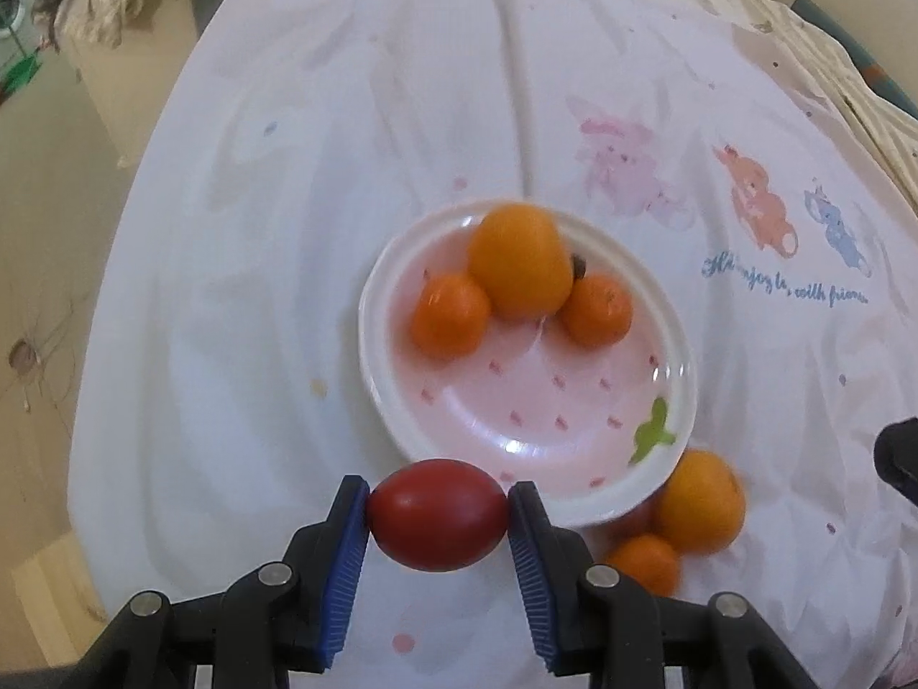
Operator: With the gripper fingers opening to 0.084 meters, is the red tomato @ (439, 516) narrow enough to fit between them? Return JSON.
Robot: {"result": true}
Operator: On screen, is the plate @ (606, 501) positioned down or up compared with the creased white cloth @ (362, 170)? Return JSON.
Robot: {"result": "down"}
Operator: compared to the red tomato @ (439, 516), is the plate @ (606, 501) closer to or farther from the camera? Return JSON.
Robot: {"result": "farther"}
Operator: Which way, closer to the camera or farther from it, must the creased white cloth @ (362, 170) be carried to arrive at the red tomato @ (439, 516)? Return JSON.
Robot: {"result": "closer"}
